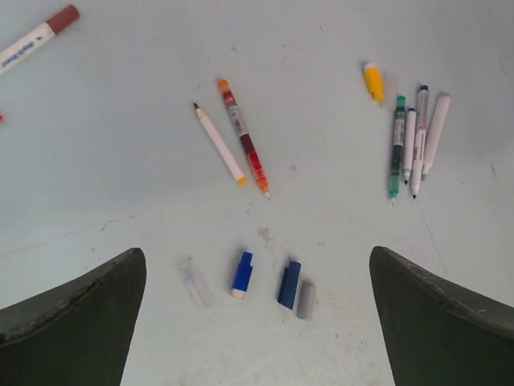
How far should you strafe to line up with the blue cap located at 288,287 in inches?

Right by 0.9 in.

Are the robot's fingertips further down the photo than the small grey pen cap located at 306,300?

No.

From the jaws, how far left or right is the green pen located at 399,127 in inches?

Right by 5.8 in.

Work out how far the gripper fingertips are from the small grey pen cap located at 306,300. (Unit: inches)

8.0 in.

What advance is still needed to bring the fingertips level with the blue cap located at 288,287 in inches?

3.0 in.

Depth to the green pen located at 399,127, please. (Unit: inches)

15.6 in.

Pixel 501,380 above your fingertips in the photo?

No.

